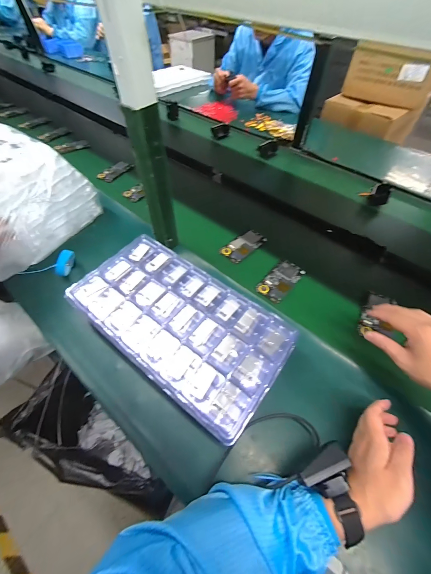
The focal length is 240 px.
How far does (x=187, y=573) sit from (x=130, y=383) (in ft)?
0.840

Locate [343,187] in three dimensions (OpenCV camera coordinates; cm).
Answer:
(42.4, -33.1, 80.7)

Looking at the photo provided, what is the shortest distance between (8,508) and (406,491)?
152.0 cm

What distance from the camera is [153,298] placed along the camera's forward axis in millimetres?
463

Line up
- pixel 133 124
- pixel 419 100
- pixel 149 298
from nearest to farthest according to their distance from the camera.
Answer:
pixel 133 124
pixel 149 298
pixel 419 100

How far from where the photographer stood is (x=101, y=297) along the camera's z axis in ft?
1.530

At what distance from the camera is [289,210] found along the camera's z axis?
749mm

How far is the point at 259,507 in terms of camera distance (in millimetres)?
296

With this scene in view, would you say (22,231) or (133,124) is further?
(22,231)

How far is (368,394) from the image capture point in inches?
16.94

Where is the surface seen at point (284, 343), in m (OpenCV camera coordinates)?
(0.114, 0.093, 0.403)

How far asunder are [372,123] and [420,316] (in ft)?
3.620

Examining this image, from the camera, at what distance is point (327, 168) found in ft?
2.830

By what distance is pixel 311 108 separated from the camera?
811 millimetres

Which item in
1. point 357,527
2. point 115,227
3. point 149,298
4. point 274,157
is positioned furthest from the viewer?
point 274,157

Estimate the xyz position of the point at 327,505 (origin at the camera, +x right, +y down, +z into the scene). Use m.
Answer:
(0.136, 0.266, 0.296)

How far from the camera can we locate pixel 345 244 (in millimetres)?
663

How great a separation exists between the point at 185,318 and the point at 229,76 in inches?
48.29

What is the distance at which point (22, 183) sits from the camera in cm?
50.6

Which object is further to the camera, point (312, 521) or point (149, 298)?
point (149, 298)

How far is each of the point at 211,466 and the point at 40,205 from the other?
598 millimetres

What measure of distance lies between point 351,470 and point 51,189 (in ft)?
2.440

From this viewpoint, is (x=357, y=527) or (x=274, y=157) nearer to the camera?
(x=357, y=527)
